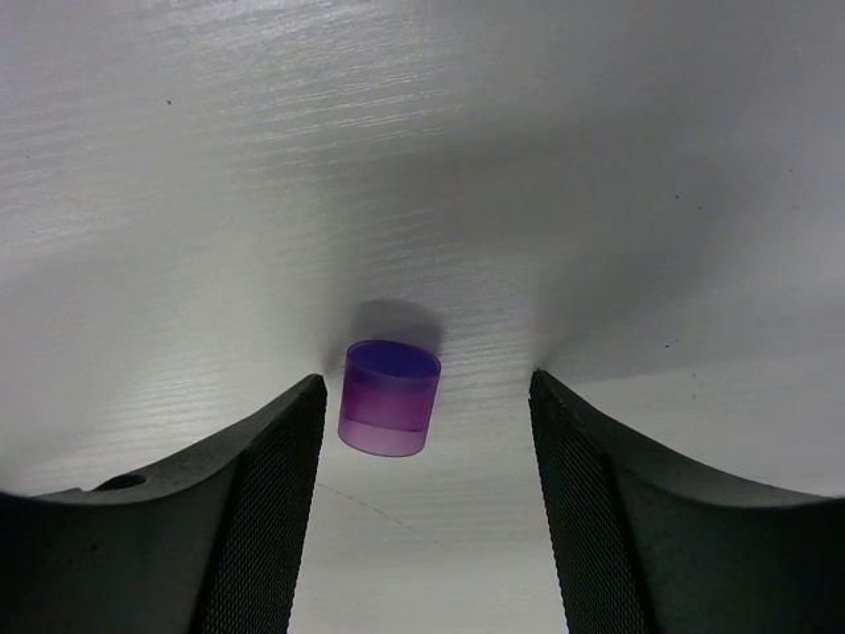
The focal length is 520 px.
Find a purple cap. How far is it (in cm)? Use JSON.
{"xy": [391, 377], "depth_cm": 13.8}
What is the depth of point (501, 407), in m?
0.159
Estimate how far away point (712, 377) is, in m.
0.146
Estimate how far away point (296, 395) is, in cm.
12.4
